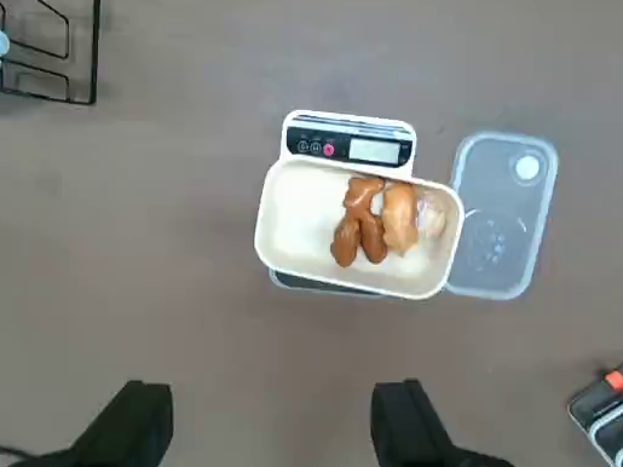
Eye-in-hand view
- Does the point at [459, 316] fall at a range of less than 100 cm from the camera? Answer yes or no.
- Yes.
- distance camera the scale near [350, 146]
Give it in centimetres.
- Around 52.3 cm.
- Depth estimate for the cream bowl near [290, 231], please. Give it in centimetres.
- Around 52.7 cm.
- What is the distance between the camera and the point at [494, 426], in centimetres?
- Around 60.1 cm.
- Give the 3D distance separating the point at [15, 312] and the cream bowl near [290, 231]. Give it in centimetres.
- Around 38.0 cm.
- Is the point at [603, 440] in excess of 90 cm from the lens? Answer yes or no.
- No.
